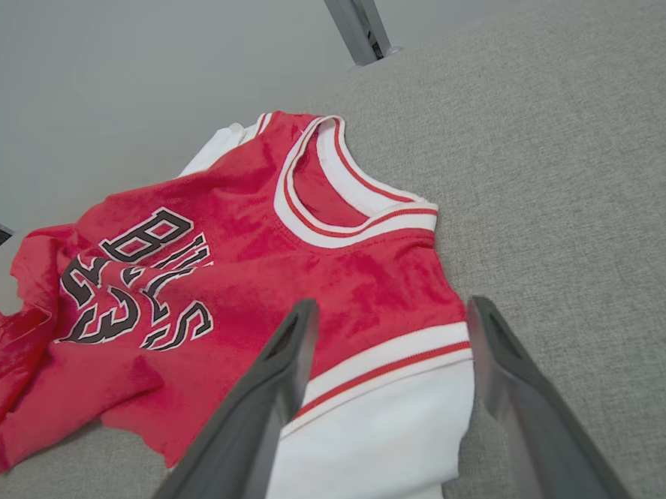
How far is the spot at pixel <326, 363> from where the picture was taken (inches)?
6.5 in
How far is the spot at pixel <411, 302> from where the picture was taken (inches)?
6.4 in
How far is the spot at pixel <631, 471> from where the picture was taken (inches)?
4.1 in
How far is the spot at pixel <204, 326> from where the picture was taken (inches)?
8.9 in
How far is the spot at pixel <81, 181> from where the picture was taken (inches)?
33.8 in
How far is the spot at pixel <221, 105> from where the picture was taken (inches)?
26.9 in
